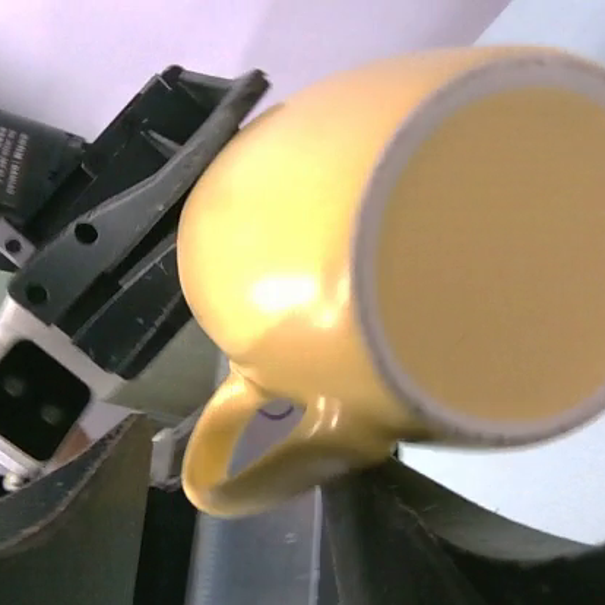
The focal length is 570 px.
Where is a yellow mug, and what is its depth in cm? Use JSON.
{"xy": [434, 249], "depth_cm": 7.6}
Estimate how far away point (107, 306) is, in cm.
20.5
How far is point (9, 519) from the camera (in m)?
0.078
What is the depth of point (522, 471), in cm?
40.0
